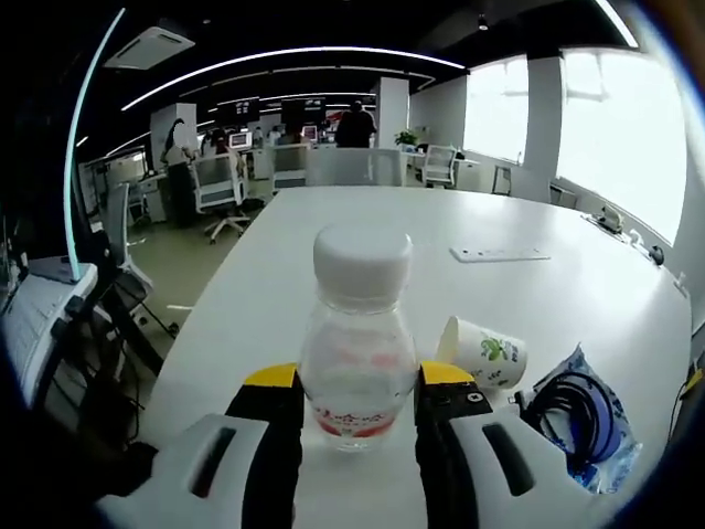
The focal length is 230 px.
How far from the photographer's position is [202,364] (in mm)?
204

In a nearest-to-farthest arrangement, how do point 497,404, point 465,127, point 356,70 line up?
1. point 497,404
2. point 465,127
3. point 356,70

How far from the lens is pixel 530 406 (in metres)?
0.137

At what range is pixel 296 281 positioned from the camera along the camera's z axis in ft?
1.146

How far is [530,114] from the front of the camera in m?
1.946

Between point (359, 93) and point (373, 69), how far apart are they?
0.923m

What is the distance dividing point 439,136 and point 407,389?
5.781 m

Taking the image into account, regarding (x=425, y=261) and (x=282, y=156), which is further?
(x=282, y=156)

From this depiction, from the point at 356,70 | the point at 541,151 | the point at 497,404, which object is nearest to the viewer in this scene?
the point at 497,404

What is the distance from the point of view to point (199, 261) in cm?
186.6

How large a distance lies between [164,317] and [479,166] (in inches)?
159.25

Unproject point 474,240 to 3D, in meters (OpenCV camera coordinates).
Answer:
(0.284, -0.056, 0.488)

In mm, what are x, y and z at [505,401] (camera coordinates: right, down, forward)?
(152, 139, 166)

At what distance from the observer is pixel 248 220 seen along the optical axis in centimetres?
246.5

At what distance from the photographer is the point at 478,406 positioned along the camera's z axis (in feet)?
0.204

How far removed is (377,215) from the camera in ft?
1.979

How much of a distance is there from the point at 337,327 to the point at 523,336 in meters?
0.293

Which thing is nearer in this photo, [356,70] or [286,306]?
[286,306]

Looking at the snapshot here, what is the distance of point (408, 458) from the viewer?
0.135 meters

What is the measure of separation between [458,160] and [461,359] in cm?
336.7

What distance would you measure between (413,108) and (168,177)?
6.376 m

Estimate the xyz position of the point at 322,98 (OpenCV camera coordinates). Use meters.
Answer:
(-0.442, -2.342, 2.686)

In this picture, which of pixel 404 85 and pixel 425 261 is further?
pixel 404 85
